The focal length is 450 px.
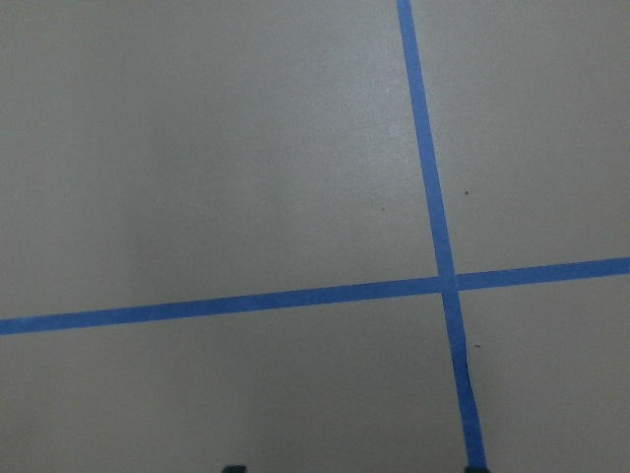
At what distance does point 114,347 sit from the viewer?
0.284 m

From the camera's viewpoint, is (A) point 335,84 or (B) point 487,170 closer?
(B) point 487,170

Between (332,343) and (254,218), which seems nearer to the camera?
(332,343)

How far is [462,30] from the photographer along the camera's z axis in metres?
0.328

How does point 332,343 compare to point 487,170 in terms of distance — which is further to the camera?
point 487,170

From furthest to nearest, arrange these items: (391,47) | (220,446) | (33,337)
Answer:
(391,47), (33,337), (220,446)

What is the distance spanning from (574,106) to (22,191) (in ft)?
1.262

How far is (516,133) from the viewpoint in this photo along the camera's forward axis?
0.999 ft

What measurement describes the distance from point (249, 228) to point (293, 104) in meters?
0.094

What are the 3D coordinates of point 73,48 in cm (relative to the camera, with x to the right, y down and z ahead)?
(-18.4, -14.2, 34.5)

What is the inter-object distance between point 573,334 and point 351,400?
13.7 cm

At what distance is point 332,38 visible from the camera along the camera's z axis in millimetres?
333

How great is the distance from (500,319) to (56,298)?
281 millimetres

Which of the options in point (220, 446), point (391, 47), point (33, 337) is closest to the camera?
point (220, 446)

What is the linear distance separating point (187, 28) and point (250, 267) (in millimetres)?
193

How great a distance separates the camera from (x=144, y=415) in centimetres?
27.2

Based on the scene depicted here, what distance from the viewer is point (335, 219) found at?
0.297 m

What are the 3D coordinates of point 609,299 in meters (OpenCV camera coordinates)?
(0.178, 0.039, 0.273)

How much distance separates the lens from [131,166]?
0.316 m

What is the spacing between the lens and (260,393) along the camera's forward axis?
0.890 feet

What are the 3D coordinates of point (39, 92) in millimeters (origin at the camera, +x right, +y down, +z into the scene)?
(-205, -106, 337)

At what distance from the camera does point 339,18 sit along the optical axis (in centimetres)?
33.7

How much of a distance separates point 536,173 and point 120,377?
0.965 ft
